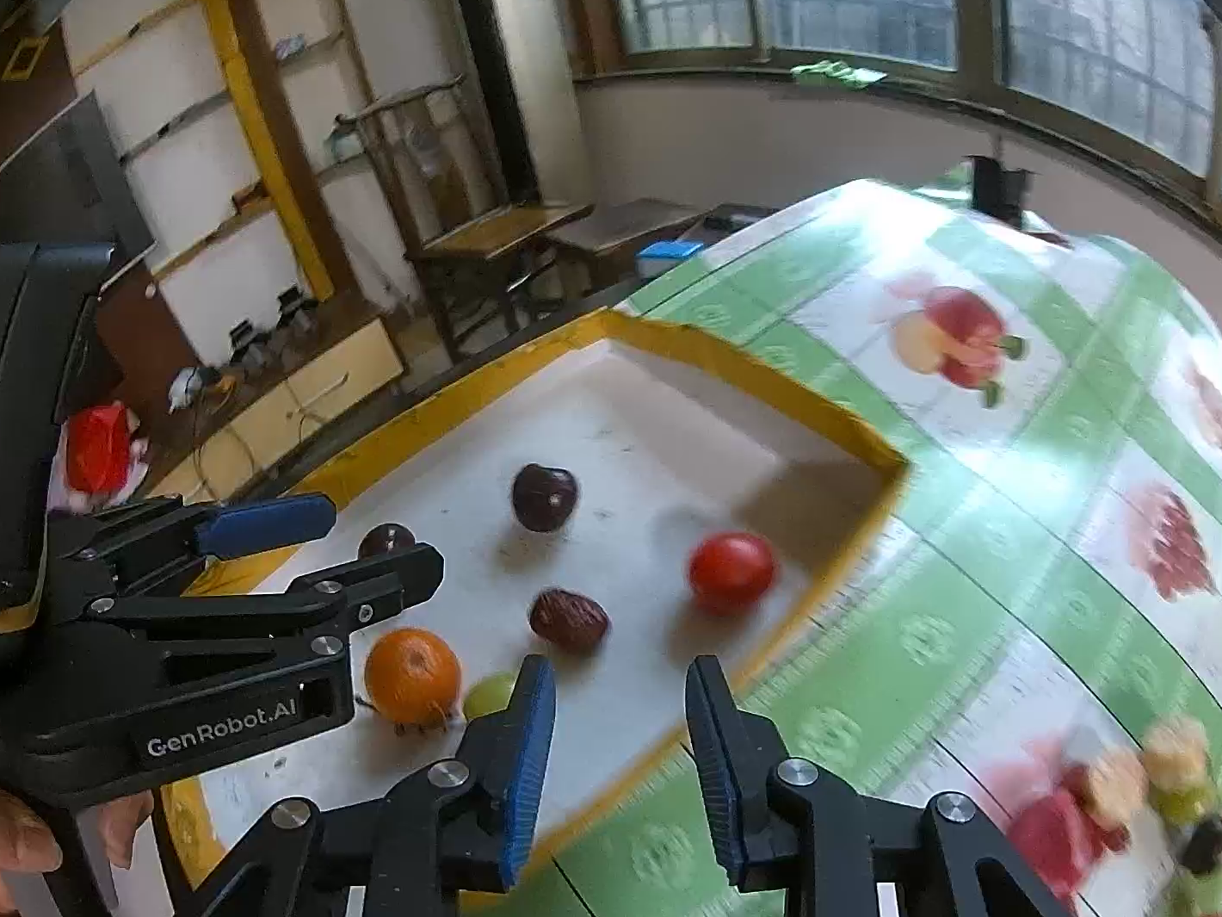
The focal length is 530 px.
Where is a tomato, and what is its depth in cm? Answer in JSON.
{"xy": [733, 570], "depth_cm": 17.9}
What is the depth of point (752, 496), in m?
0.226
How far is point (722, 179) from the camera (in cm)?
134.6
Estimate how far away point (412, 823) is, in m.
0.065
